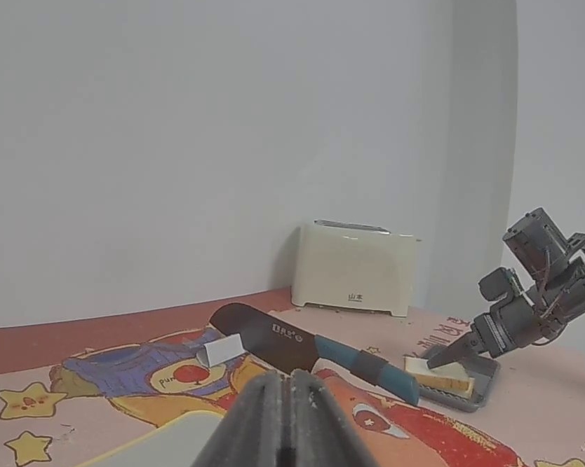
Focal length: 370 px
Is the surface at (161, 19) further back in the scene than the surface at (234, 3)? (Y/N)
N

Is the surface at (137, 368) further back in the scene than the surface at (157, 108)? (Y/N)
N

Is the surface at (417, 234) further back in the scene than the surface at (305, 251)? (Y/N)
Y

From where this photo was taken, how far away is the surface at (152, 282)? Report lengths in cm.
About 54.8 centimeters from the camera.

Could you tell me how far apart the surface at (417, 234) and the surface at (234, 3) really are? Report lengths in cm.
It comes to 105.5 centimeters.

